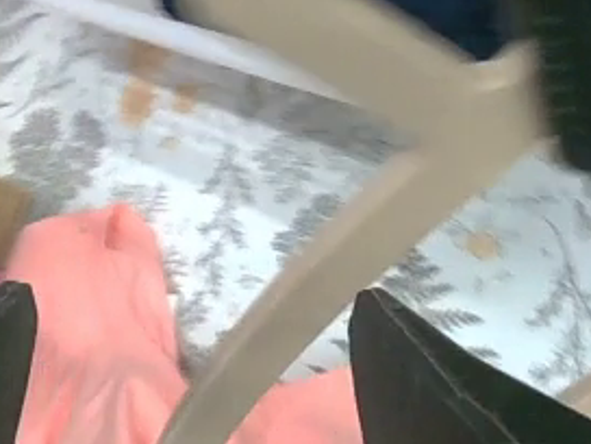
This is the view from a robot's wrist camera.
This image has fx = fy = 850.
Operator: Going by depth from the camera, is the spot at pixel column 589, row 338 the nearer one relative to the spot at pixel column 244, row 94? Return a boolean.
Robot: true
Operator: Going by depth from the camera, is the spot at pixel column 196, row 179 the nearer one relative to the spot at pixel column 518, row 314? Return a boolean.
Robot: false
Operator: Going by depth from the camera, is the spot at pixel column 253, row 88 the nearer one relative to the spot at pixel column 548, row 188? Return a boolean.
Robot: false
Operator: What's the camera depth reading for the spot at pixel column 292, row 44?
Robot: Looks like 0.133m.
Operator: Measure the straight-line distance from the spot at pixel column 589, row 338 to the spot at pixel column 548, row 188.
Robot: The distance is about 0.073m.
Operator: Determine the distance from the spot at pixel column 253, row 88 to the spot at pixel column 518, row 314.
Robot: approx 0.204m
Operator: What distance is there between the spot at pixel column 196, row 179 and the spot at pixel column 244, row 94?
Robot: ~0.059m
